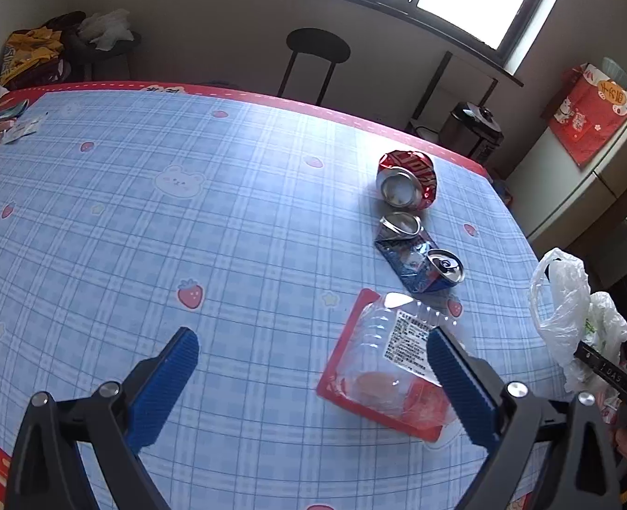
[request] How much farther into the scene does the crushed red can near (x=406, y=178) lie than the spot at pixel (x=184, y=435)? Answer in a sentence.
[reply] The depth of the crushed red can near (x=406, y=178) exceeds that of the spot at pixel (x=184, y=435) by 166 mm.
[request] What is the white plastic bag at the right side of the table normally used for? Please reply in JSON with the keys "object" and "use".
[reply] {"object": "plastic bag", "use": "carrying or holding items"}
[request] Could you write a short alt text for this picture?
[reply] A robot gripper reaches over a checked tablecloth with crushed cans and a clear plastic container on it.
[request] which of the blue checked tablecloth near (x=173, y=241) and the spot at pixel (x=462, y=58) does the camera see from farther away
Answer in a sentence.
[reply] When the blue checked tablecloth near (x=173, y=241) and the spot at pixel (x=462, y=58) are compared by camera distance, the farther is the spot at pixel (x=462, y=58).
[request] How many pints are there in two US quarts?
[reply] Four pints
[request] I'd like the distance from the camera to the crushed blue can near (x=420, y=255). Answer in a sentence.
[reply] Measured from the camera, the crushed blue can near (x=420, y=255) is 337 mm away.
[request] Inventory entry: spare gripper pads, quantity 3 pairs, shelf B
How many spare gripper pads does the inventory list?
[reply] 3 pairs
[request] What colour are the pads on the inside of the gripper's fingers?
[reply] The pads on the gripper's fingers are blue.
